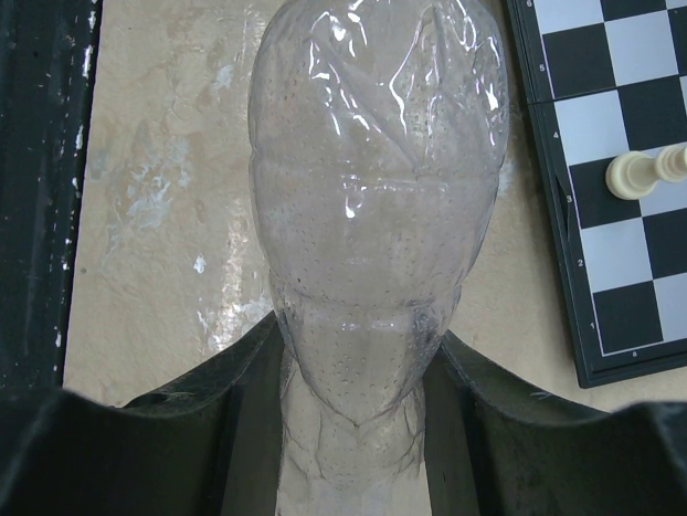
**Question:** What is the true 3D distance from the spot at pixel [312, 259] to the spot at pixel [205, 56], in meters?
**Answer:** 0.216 meters

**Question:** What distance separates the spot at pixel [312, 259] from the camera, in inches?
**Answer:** 3.3 inches

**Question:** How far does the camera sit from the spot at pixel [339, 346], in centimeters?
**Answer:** 8.7 centimeters

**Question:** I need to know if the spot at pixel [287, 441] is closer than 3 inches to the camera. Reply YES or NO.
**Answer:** NO

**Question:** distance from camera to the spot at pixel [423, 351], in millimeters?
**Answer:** 92 millimeters

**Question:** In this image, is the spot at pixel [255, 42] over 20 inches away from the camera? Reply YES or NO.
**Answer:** NO

